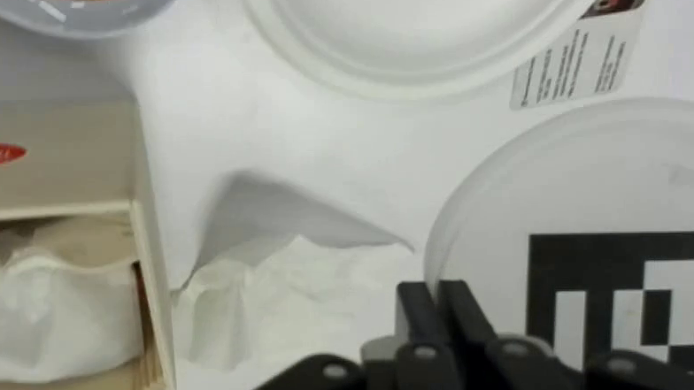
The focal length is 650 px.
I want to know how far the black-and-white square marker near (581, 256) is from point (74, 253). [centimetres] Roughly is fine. 20 centimeters
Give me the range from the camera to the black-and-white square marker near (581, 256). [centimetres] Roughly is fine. 18 centimeters
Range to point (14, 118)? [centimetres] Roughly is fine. 25 centimeters
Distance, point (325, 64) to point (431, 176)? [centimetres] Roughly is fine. 10 centimeters
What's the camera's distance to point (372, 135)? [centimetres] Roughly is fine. 31 centimeters
